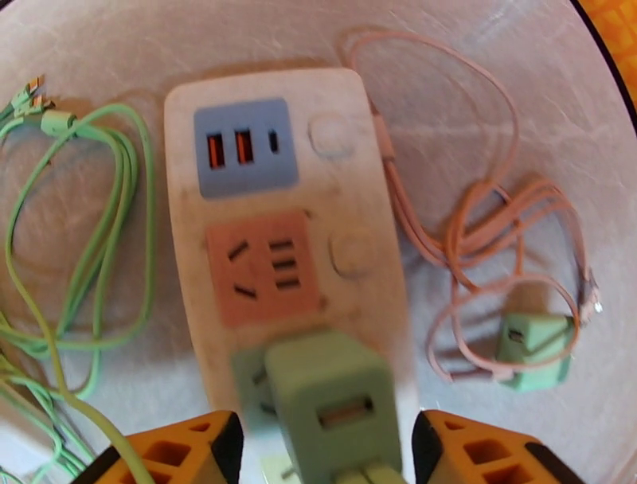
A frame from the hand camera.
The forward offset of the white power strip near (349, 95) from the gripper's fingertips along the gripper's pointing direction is 7.3 centimeters.
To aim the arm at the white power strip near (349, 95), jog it 0.9 centimeters to the right and 8.4 centimeters up.
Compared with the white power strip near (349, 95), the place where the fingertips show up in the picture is lower.
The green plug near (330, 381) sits 3.3 centimeters from the gripper's fingertips.
